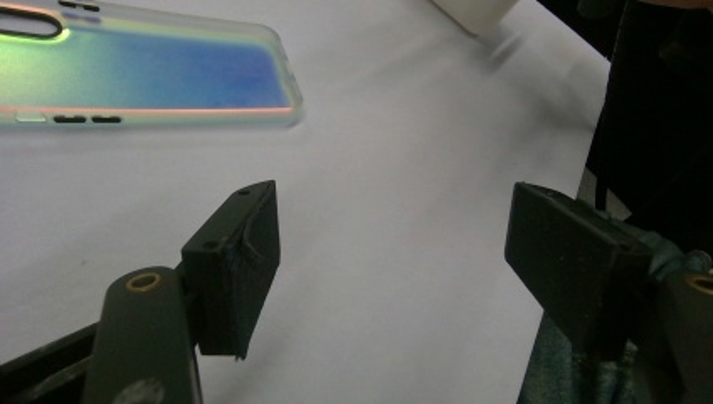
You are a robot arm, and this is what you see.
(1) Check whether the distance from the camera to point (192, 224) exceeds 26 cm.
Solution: No.
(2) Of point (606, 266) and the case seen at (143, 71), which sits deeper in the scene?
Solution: The case seen at (143, 71) is farther.
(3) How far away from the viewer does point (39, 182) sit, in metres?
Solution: Approximately 0.145 m.
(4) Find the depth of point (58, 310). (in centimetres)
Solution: 12.7 cm or so.
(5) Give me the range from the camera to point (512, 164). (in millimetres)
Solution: It's roughly 285 mm from the lens.
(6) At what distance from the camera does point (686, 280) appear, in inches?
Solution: That's 2.5 in.
